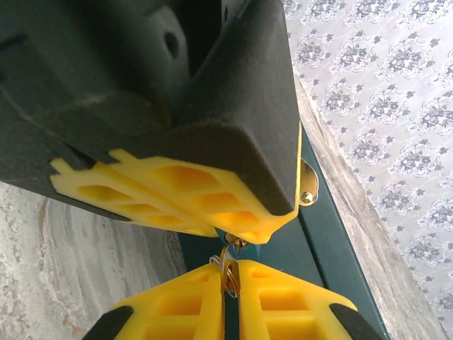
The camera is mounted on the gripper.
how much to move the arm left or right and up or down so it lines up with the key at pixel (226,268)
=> left by 0.1 centimetres, up by 0.9 centimetres
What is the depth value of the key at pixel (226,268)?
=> 8.4 centimetres
